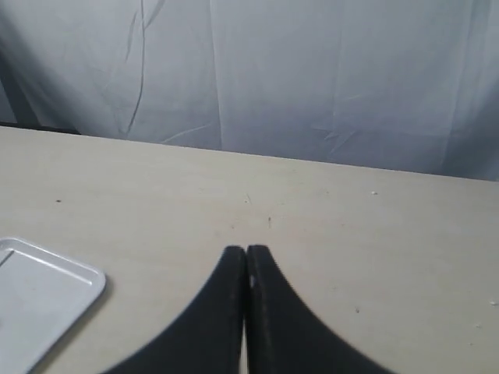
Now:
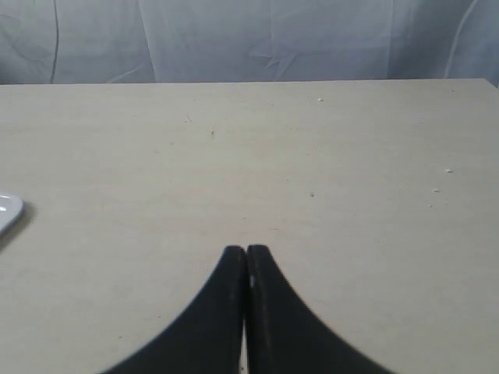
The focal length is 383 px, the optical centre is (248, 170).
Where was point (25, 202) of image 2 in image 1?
[107, 277]
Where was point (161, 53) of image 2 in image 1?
[229, 116]
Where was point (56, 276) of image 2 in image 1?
hidden
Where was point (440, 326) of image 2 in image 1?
out of view
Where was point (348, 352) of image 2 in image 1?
on the gripper
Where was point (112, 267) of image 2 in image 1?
hidden
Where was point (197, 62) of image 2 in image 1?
[261, 128]
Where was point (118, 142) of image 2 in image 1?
[185, 218]
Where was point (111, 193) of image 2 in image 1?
[177, 276]
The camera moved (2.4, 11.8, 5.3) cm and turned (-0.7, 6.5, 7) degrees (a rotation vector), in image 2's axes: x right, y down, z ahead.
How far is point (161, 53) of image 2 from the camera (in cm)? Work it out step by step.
In image 1: (229, 116)
Lens distortion: small
Without the rotation = (229, 116) rotated by (0.7, -6.5, -7) degrees = (178, 116)
Disparity in y = 116 - 53 = 63 px
Pixels from centre = 116 - 170 = -54 px
Depth = (focal length × move down - pixels from centre × move ahead) / disparity = (383 × 11.8 - (-54) × 5.3) / 63 = (4519.4 - (-286.2)) / 63 = 4805.6 / 63 = 76.3 cm
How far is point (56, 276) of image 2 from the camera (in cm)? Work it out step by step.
In image 1: hidden, so can't triangulate
Depth by eye ≈ 33.8 cm
